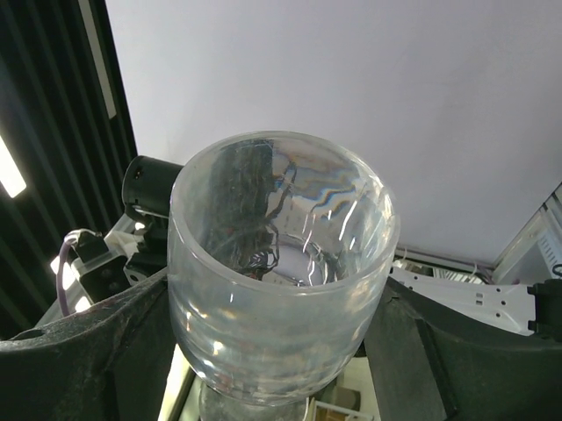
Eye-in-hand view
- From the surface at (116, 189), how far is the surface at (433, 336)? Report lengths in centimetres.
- About 292.0 cm.
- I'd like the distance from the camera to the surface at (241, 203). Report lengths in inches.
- 5.2 in.
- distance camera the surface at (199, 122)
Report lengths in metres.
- Roughly 0.754 m.
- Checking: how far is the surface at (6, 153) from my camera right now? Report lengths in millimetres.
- Maybe 1614 mm.
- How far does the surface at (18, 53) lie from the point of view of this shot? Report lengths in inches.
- Approximately 62.2 in.
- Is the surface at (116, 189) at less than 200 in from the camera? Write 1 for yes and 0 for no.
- 1
